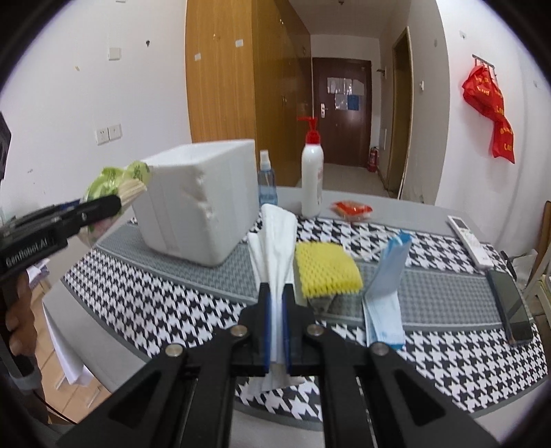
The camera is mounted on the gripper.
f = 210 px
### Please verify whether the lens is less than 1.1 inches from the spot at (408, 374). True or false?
false

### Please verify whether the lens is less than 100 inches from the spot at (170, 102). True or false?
true

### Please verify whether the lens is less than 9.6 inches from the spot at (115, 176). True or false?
true

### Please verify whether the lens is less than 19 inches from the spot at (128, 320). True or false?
true

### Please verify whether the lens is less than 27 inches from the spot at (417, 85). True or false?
false

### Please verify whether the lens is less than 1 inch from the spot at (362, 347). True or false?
false

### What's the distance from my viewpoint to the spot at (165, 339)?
8 inches

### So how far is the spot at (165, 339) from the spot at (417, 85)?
86 inches

